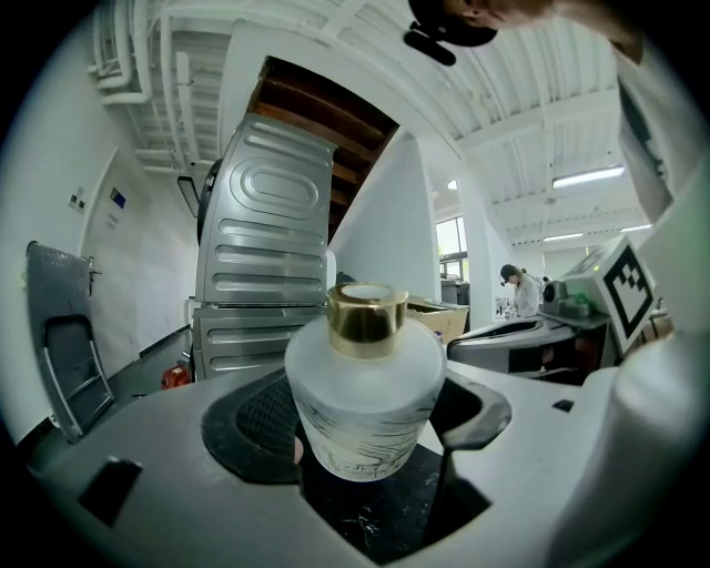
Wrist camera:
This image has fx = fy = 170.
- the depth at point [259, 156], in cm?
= 50.5
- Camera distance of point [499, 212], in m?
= 2.584
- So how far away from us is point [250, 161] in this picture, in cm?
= 48.5
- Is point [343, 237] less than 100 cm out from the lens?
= no
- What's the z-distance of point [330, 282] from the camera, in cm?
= 70.9
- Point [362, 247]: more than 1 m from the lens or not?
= yes
